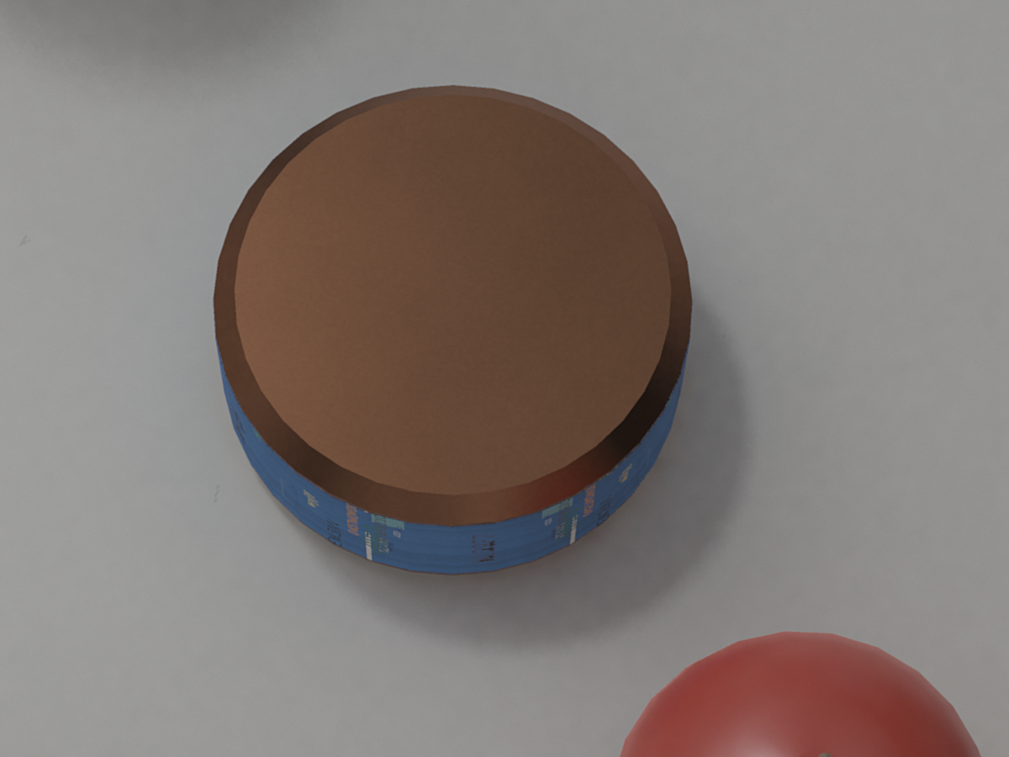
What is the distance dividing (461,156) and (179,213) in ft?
0.209

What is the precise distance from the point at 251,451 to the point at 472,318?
0.048m

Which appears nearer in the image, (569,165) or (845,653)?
(845,653)

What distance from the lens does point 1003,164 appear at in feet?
2.093

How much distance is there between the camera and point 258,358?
582 mm

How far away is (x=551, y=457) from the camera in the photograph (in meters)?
0.576

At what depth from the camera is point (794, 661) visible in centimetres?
54.4

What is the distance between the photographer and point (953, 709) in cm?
55.3

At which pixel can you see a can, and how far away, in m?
(452, 328), 0.585 m

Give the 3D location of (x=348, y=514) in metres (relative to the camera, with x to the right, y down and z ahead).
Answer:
(-0.027, 0.024, 0.583)

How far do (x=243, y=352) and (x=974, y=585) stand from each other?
0.458 feet

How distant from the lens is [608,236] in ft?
1.943

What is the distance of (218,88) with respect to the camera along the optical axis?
64.1 centimetres

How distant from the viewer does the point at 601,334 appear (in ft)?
1.920

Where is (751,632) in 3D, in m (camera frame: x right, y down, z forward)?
(0.045, 0.046, 0.602)

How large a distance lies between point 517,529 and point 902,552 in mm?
75
